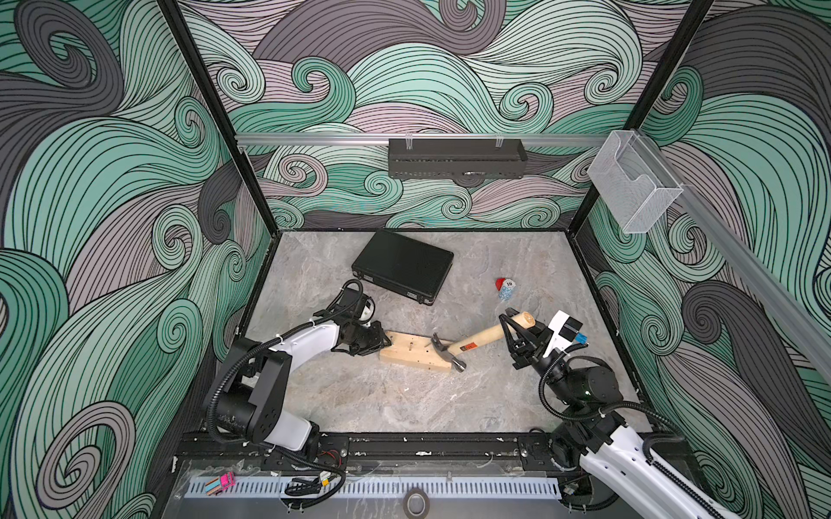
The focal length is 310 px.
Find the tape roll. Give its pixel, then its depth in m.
(417, 499), 0.684 m
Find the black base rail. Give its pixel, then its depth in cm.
(461, 453), 76.1 cm
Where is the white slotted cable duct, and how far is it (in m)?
(345, 491), 0.705 m
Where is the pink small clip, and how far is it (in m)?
(227, 480), 0.694 m
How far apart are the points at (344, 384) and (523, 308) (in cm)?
59.2
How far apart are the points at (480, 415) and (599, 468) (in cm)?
27.7
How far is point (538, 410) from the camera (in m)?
0.816
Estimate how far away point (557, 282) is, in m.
1.082
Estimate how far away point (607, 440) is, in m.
0.547
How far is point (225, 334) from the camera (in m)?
0.961
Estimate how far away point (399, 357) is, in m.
0.876
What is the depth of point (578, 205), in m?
1.187
